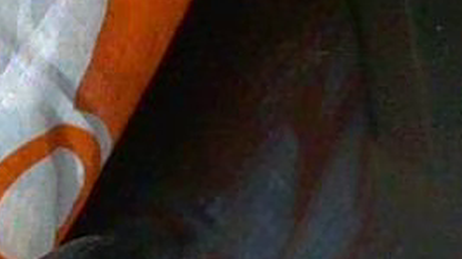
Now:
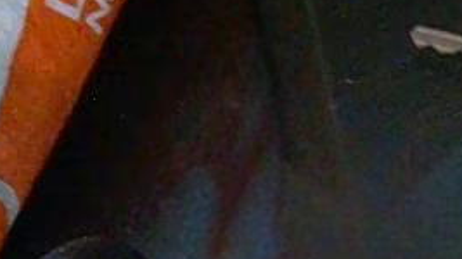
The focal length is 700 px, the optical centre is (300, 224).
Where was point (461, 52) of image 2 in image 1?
out of view
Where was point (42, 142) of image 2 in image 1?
[136, 84]
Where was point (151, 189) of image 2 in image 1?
[238, 135]
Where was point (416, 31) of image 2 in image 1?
out of view
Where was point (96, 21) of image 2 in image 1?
out of view
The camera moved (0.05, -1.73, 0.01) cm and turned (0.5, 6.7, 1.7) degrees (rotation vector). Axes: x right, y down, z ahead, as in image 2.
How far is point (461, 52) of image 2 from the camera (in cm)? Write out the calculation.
Match in image 1: out of view, so can't triangulate
Depth ≈ 25.8 cm
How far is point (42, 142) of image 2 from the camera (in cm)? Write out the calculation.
Match in image 1: (136, 84)
Lens distortion: small
With the camera's turn undone = (136, 84) rotated by (-0.5, -6.7, -1.7) degrees = (43, 92)
Parallax in y = 92 − 142 = -50 px
Pixels from centre = 92 − 224 = -132 px
Depth = (focal length × move down − pixels from centre × move ahead) / parallax = (700 × (-1.73) − (-132) × 0.01) / (-50) = (-1211 − (-1.32)) / (-50) = -1209.68 / (-50) = 24.2 cm
